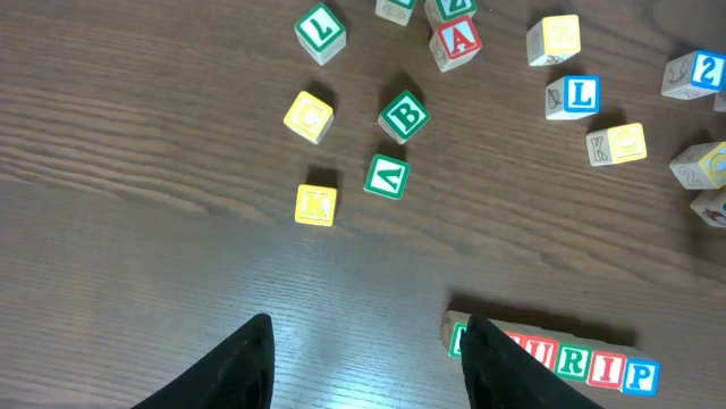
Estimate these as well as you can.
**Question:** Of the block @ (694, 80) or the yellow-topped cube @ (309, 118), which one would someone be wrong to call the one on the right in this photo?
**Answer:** the yellow-topped cube

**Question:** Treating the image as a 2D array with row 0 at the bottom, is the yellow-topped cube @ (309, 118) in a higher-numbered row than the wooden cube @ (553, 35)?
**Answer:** no

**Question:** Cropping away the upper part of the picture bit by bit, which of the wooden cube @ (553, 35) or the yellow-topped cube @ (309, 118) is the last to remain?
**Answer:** the yellow-topped cube

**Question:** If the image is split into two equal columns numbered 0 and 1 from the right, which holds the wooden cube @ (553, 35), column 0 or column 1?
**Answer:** column 0

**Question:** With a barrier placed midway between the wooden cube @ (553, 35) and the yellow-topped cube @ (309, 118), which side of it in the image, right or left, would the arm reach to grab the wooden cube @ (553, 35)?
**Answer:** right

